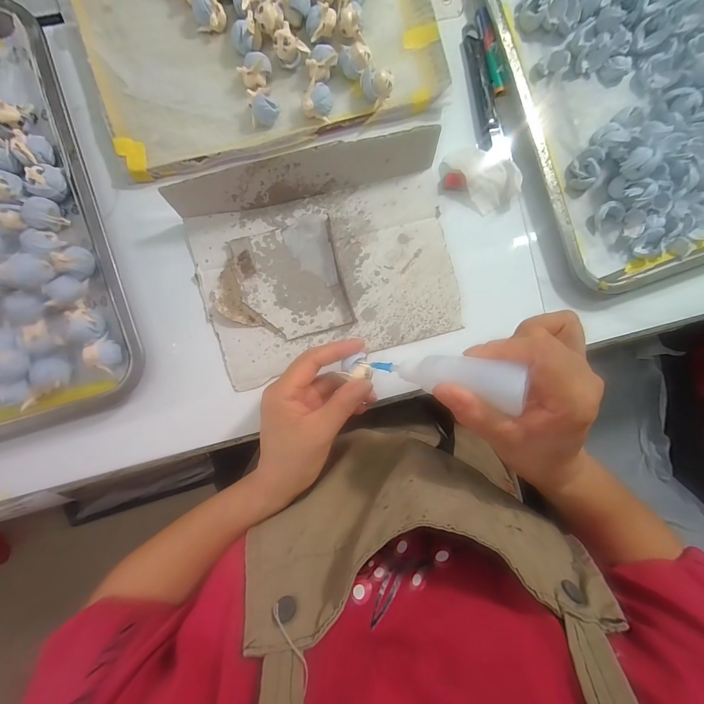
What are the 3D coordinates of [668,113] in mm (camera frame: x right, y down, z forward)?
(302, -227, 324)

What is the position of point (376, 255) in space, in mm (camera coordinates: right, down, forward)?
(23, -93, 325)

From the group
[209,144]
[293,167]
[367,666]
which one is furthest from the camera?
[209,144]

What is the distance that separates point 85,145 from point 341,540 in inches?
15.58

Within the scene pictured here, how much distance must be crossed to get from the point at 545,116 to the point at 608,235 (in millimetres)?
132

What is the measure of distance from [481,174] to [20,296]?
41.9 cm

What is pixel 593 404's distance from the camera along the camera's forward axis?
0.626ft

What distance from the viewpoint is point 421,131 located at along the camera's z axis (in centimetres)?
28.1

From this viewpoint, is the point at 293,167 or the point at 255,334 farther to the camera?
the point at 255,334

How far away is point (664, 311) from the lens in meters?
0.348

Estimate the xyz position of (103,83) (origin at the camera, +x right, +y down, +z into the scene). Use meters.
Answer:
(-0.220, -0.238, 0.301)

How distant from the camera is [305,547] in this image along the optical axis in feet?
0.729

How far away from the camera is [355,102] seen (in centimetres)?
31.5

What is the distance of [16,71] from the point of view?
1.001 feet

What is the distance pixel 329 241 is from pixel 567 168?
242 mm

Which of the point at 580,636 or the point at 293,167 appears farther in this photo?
the point at 293,167

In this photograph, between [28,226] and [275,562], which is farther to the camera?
[28,226]

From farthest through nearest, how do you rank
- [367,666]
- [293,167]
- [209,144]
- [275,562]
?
[209,144] > [293,167] > [275,562] > [367,666]

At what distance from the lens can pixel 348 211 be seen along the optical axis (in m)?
0.322

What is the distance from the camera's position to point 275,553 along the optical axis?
0.738ft

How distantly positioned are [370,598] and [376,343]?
19.8 centimetres

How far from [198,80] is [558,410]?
1.315ft

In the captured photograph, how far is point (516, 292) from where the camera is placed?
0.350m
